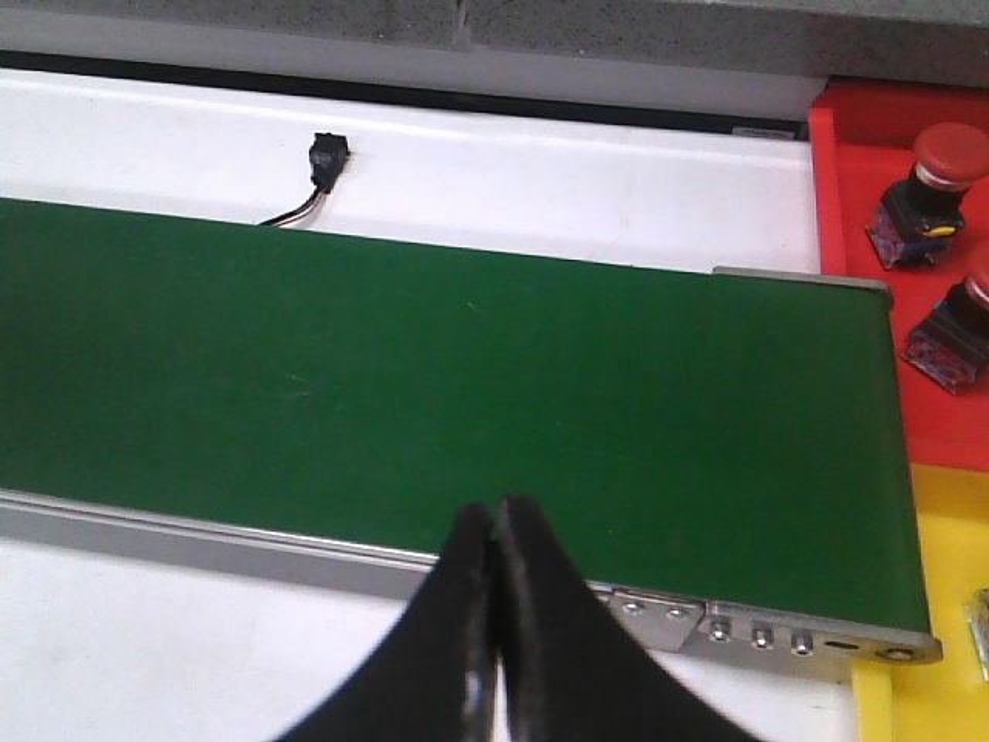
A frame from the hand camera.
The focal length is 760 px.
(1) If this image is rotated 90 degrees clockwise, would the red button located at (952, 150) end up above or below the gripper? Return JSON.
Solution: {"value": "below"}
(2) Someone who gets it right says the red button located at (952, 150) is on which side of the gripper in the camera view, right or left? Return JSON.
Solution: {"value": "right"}
